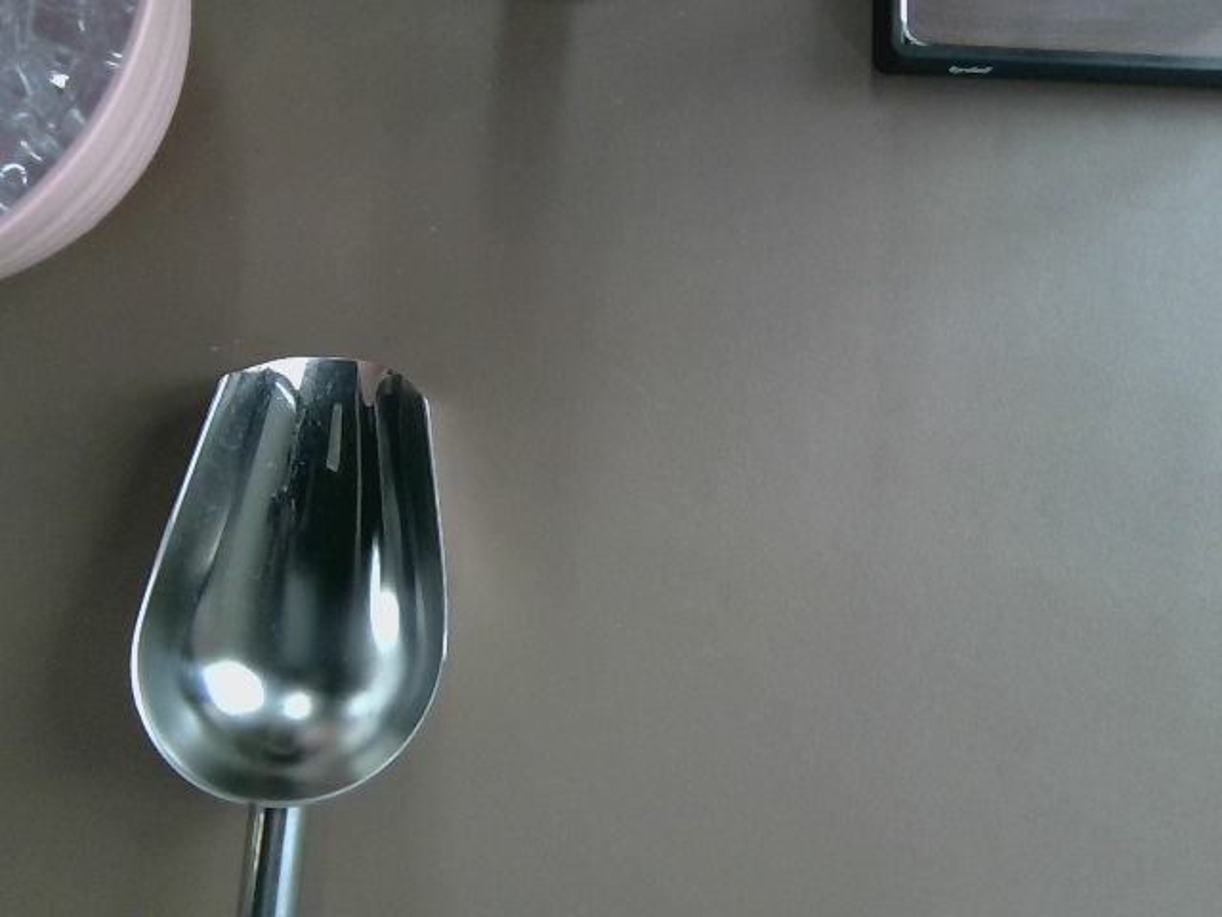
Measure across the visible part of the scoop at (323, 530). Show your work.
Physical span ≈ 14.8 cm
Opposite edges: (242, 802), (373, 365)
Apparent span = sqrt((373 - 242)^2 + (802 - 365)^2) = 456 px
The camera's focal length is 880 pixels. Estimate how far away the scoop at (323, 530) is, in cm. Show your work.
Depth = focal length * physical span / apparent span = 880 * 14.8 / 456 = 28.6 cm
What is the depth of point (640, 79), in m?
0.327
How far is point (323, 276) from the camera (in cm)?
31.8
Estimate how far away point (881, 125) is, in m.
0.335
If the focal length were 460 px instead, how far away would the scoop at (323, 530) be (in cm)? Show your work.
Depth = focal length * physical span / apparent span = 460 * 14.8 / 456 = 14.9 cm
